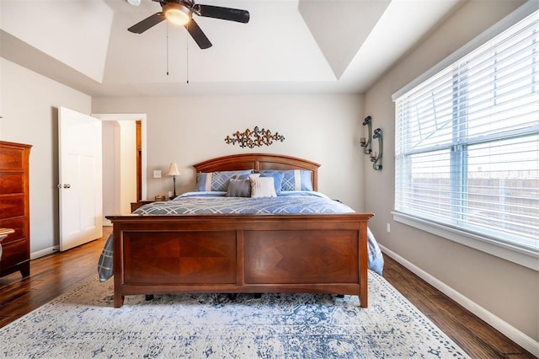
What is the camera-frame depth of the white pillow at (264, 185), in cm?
290.6
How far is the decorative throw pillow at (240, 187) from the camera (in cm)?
294.9
